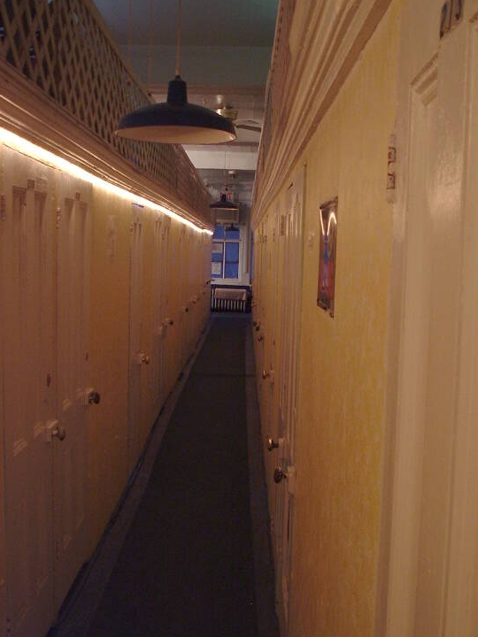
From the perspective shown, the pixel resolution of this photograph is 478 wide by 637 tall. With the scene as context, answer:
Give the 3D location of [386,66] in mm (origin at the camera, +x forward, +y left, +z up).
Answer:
(1201, -277, 474)

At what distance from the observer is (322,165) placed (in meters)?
2.22

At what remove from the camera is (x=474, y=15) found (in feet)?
2.30

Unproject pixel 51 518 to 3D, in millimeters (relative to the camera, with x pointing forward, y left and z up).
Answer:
(3229, 953, -1020)

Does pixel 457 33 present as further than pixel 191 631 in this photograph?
No

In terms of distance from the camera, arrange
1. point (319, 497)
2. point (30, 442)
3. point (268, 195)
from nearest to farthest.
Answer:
point (319, 497)
point (30, 442)
point (268, 195)

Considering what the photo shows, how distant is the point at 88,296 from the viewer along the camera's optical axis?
150 inches

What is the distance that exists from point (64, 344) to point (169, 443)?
3.59 m

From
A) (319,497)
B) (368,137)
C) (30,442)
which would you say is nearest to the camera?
(368,137)

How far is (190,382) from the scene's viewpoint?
10.0 m

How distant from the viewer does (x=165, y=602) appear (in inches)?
147

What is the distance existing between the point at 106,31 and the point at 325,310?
2542mm

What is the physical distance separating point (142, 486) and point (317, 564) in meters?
3.77

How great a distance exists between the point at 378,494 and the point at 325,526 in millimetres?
756

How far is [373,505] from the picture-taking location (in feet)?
4.03

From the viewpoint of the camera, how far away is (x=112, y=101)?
12.9 ft

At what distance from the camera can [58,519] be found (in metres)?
3.37

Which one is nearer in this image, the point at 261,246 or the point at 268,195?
the point at 268,195

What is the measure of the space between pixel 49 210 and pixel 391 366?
2.35 metres

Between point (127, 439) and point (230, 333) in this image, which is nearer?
point (127, 439)

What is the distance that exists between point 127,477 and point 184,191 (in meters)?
4.73

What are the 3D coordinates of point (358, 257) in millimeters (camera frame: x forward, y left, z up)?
(1448, -273, 138)

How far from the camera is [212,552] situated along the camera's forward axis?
4.40 meters
